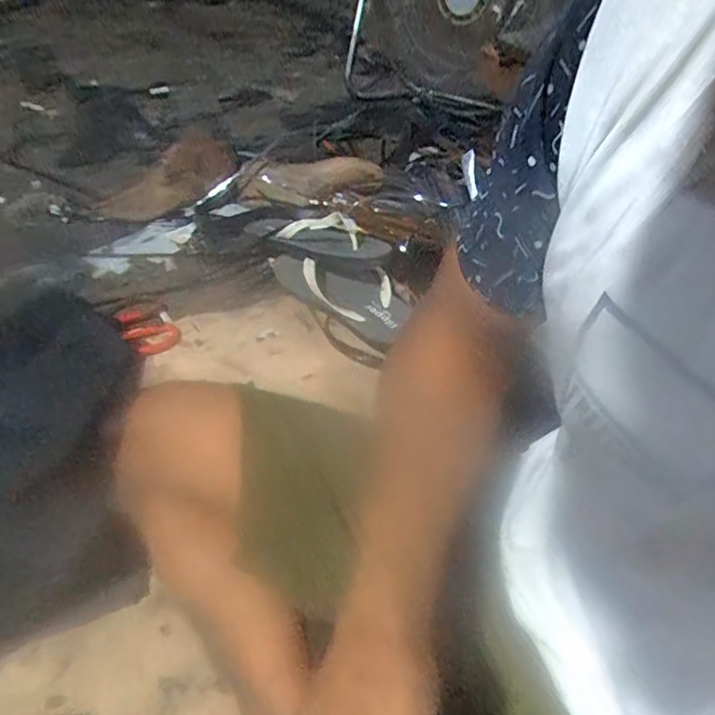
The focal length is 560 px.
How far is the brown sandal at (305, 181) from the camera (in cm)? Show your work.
Edge pixels: (242, 189), (384, 175)
Real span: about 24.3 cm
Apparent span = sqrt((384 - 242)^2 + (189 - 175)^2) = 143 px
Distance = focal length * real span / apparent span = 560 * 24.3 / 143 = 95.2 cm
